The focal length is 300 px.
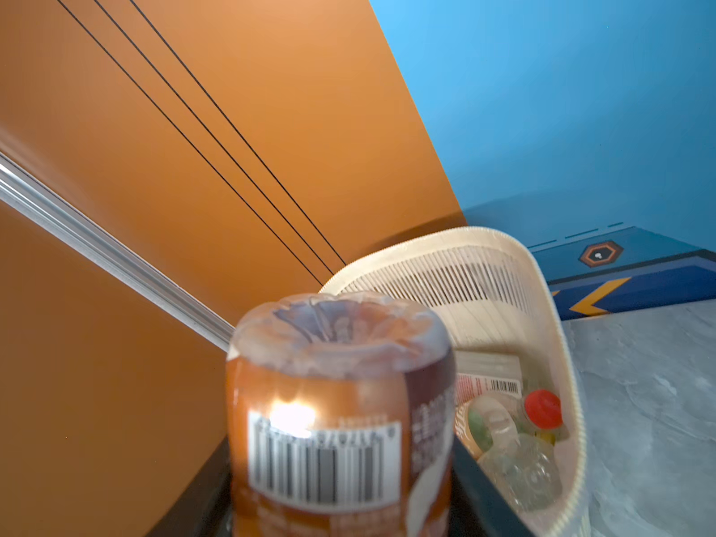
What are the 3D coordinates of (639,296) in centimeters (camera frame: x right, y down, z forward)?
(40.3, 3.8, 46.1)

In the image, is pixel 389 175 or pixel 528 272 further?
pixel 389 175

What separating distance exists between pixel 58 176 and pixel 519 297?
27.64 inches

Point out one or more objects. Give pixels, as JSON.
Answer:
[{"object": "orange-labelled bottle", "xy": [340, 419]}]

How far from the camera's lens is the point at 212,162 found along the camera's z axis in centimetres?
40.8

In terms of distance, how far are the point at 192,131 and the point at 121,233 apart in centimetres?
31.4

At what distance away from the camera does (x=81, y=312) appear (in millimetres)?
529

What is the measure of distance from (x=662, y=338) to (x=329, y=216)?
473mm

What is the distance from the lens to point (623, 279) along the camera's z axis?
446mm

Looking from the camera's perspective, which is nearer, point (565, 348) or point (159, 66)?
point (565, 348)

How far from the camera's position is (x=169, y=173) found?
433 millimetres

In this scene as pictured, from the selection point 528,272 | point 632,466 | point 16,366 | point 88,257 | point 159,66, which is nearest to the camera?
point 528,272

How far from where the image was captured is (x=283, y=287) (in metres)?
0.591

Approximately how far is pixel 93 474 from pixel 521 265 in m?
0.710

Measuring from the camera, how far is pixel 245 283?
603mm

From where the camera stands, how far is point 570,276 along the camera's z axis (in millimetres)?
458

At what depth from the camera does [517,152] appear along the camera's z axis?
341 mm

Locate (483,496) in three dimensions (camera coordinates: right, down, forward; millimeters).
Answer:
(26, 45, 66)
